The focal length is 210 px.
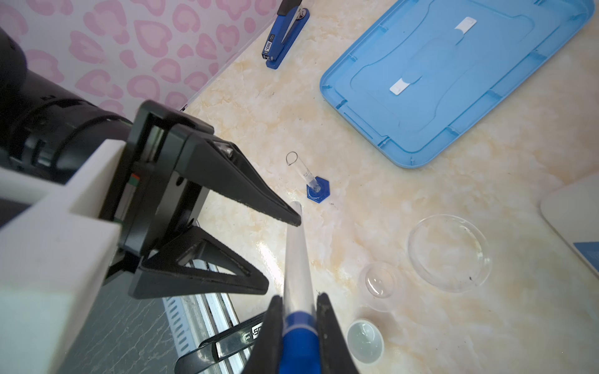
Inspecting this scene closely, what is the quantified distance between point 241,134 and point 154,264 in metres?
0.368

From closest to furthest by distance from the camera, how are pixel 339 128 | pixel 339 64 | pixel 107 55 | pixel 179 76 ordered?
1. pixel 339 128
2. pixel 339 64
3. pixel 107 55
4. pixel 179 76

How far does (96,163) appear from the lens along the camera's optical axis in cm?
8.7

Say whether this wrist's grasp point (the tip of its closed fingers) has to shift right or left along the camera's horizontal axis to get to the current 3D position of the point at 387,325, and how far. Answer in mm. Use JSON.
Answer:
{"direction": "right", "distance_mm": 121}

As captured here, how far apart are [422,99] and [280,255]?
33.3 cm

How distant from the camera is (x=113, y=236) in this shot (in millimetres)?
66

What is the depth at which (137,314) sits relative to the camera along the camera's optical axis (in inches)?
16.39

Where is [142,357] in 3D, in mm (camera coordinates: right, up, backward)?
(-288, -295, -387)

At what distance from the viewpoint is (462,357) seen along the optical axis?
24.7 centimetres

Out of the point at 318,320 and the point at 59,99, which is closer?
the point at 318,320

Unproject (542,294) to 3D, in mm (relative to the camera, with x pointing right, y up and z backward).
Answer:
(279, -114, -238)

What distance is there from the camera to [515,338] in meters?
0.236

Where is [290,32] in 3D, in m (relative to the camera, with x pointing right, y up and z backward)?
(-0.017, 0.323, -0.468)

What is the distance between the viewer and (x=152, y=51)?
0.496 m

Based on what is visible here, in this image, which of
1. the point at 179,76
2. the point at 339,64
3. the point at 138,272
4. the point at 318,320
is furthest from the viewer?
the point at 179,76

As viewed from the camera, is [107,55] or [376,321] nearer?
[376,321]

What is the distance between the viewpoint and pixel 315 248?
0.339 metres

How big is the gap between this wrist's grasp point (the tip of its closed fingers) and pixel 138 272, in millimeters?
88

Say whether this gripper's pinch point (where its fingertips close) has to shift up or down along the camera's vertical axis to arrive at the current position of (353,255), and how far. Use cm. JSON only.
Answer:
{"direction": "down", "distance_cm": 4.5}

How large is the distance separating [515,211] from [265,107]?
0.435 metres

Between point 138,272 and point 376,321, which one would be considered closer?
point 138,272

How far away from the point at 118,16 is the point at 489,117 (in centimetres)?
69.6

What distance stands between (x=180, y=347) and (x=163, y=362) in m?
0.043

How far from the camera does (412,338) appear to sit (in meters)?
0.267

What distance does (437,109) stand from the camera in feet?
1.066

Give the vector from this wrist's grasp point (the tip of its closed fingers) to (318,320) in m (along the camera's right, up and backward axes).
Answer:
(0.009, 0.005, 0.017)

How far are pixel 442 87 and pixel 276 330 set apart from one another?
40.1 cm
